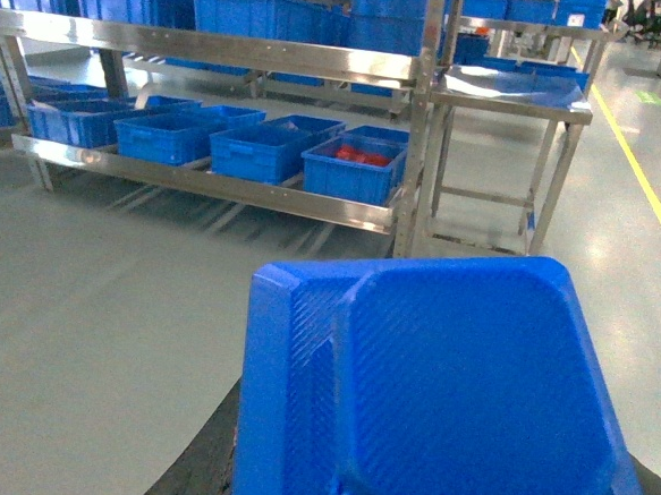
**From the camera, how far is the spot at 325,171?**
183 cm

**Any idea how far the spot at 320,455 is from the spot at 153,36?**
200 cm

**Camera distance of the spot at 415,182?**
183 cm

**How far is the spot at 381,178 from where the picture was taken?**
177 cm

